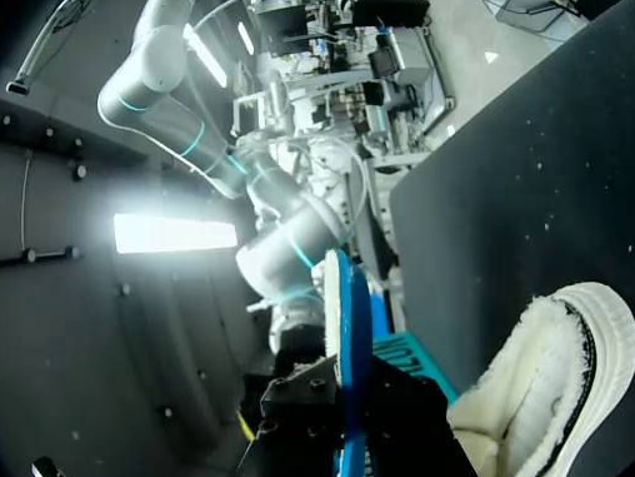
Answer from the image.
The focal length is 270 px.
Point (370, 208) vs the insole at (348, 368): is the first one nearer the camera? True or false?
False
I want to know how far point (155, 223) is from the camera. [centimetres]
Roughly 197.4cm
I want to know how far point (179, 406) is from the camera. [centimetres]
Roughly 238.8cm
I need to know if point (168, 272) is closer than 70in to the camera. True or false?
False
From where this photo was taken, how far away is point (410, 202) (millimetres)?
Roughly 490mm
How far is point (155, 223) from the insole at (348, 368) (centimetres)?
Roughly 236.7cm
